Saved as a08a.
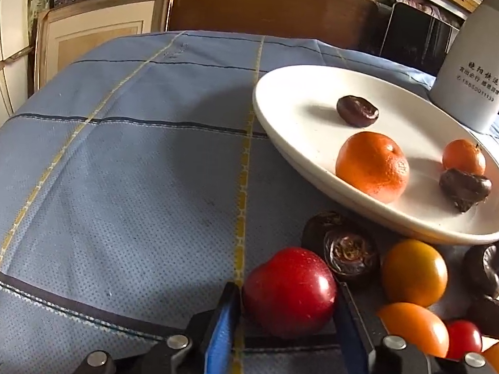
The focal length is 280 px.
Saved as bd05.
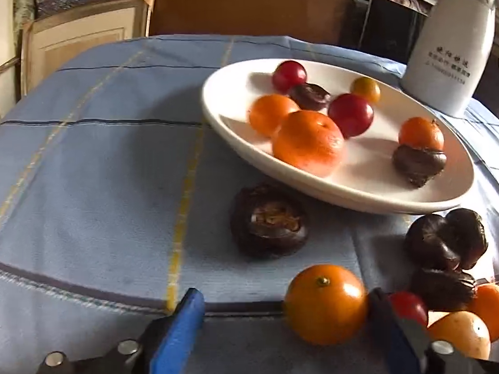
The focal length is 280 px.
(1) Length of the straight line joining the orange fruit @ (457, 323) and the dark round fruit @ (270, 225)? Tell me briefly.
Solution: Best guess: 10.8 centimeters.
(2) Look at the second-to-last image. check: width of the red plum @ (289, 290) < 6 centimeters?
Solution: yes
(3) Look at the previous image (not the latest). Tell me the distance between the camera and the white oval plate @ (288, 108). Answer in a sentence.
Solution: The white oval plate @ (288, 108) sits about 23.3 centimeters away.
